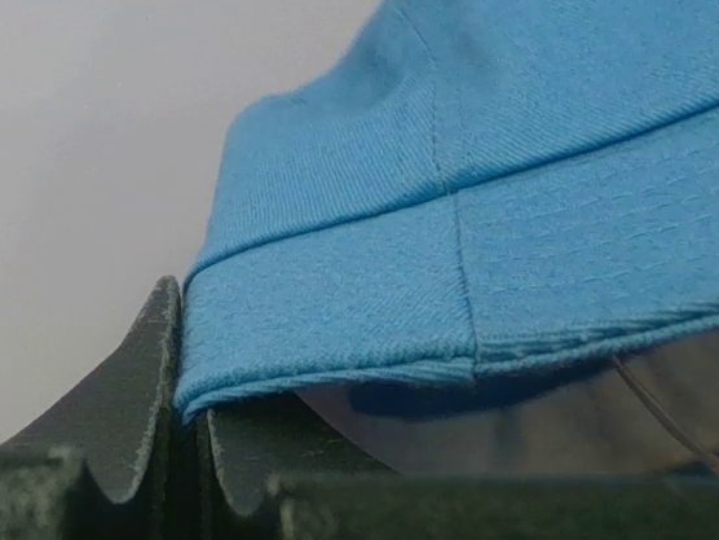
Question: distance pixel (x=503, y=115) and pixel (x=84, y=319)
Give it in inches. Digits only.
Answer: 14.3

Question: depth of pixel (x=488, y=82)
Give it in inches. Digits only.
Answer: 5.1

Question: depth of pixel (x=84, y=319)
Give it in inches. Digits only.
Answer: 17.4

